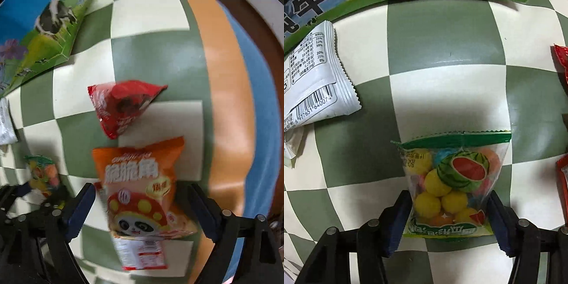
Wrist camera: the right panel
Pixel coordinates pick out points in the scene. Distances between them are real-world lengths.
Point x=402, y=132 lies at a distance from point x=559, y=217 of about 171 mm.
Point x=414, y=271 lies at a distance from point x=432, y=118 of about 152 mm.
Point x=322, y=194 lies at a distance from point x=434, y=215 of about 113 mm.
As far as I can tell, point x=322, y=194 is 119 mm from the camera.
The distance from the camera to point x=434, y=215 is 88 mm.
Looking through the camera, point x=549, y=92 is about 91 mm away.
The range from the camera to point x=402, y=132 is 107 mm.
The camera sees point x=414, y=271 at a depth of 117 mm.
